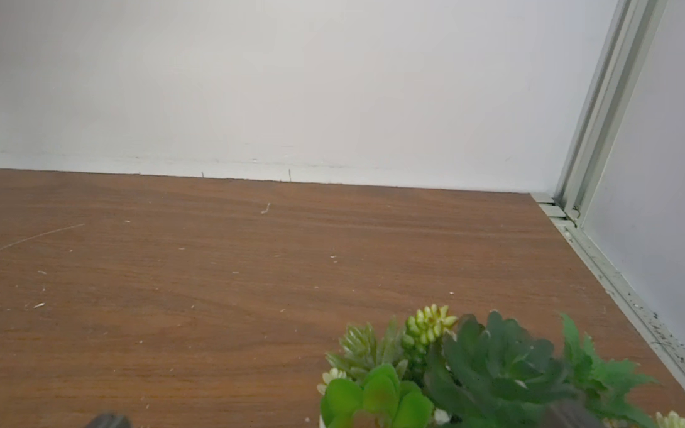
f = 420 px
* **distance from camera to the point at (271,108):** 46.5 cm
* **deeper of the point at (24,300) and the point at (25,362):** the point at (24,300)
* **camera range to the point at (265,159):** 49.3 cm
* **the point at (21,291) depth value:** 31.5 cm
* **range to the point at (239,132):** 47.6 cm
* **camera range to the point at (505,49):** 45.4 cm
